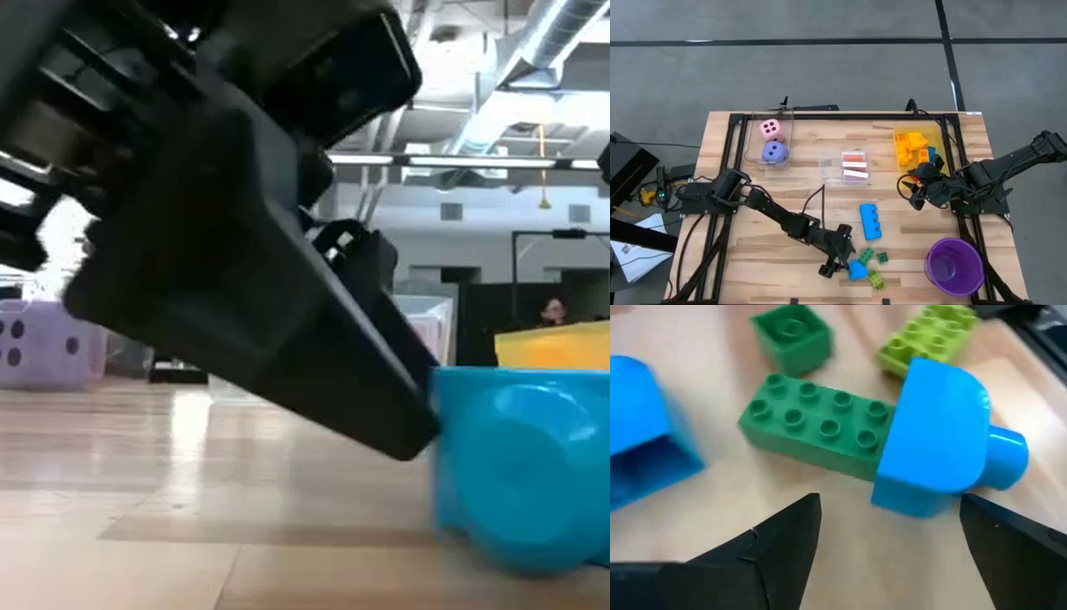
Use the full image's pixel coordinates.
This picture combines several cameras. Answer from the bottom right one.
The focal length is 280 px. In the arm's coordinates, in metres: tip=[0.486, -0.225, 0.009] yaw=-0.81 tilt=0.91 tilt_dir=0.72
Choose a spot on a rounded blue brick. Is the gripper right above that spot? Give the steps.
Rounded blue brick: pixel (935, 462)
Spot straight below the gripper: (894, 508)
Offset right in the image ≈ 0.010 m
Offset up in the image ≈ 0.005 m
Image right, in the arm's axes = (cos(yaw), sin(yaw)) = (cos(-0.81), sin(-0.81)) = (0.689, -0.724)
Image up, in the arm's axes = (-sin(yaw), cos(yaw)) = (0.724, 0.689)
Move = offset right · image right + offset up · image up = 0.010 · (0.689, -0.724) + 0.005 · (0.724, 0.689) = (0.011, -0.004) m
New position = tip + move = (0.486, -0.225) + (0.011, -0.004) = (0.497, -0.229) m
Length of the move = √(0.011² + (-0.004)²) = 0.012 m
Lined up (within 0.02 m)? 0.012 < 0.02, so yes
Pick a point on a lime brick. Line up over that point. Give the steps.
Lime brick: pixel (930, 334)
Spot straight below the gripper: (894, 508)
Offset right in the image ≈ 0.024 m
Offset up in the image ≈ 0.096 m
Image right, in the arm's axes = (cos(yaw), sin(yaw)) = (cos(-0.81), sin(-0.81)) = (0.689, -0.724)
Image up, in the arm's axes = (-sin(yaw), cos(yaw)) = (0.724, 0.689)
Move = offset right · image right + offset up · image up = 0.024 · (0.689, -0.724) + 0.096 · (0.724, 0.689) = (0.086, 0.049) m
New position = tip + move = (0.486, -0.225) + (0.086, 0.049) = (0.572, -0.176) m
Length of the move = √(0.086² + 0.049²) = 0.099 m
Already lined up (within 0.02 m)? 0.099 ≥ 0.02, so no
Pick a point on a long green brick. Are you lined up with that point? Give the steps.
Long green brick: pixel (818, 424)
Spot straight below the gripper: (894, 508)
Offset right in the image ≈ -0.032 m
Offset up in the image ≈ 0.033 m
Image right, in the arm's axes = (cos(yaw), sin(yaw)) = (cos(-0.81), sin(-0.81)) = (0.689, -0.724)
Image up, in the arm's axes = (-sin(yaw), cos(yaw)) = (0.724, 0.689)
Move = offset right · image right + offset up · image up = -0.032 · (0.689, -0.724) + 0.033 · (0.724, 0.689) = (0.002, 0.046) m
New position = tip + move = (0.486, -0.225) + (0.002, 0.046) = (0.488, -0.179) m
Length of the move = √(0.002² + 0.046²) = 0.046 m
Lined up (within 0.02 m)? 0.046 ≥ 0.02, so no
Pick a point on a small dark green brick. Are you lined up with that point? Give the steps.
Small dark green brick: pixel (792, 336)
Spot straight below the gripper: (894, 508)
Offset right in the image ≈ -0.050 m
Offset up in the image ≈ 0.086 m
Image right, in the arm's axes = (cos(yaw), sin(yaw)) = (cos(-0.81), sin(-0.81)) = (0.689, -0.724)
Image up, in the arm's axes = (-sin(yaw), cos(yaw)) = (0.724, 0.689)
Move = offset right · image right + offset up · image up = -0.050 · (0.689, -0.724) + 0.086 · (0.724, 0.689) = (0.028, 0.095) m
New position = tip + move = (0.486, -0.225) + (0.028, 0.095) = (0.514, -0.130) m
Length of the move = √(0.028² + 0.095²) = 0.099 m
Lined up (within 0.02 m)? 0.099 ≥ 0.02, so no
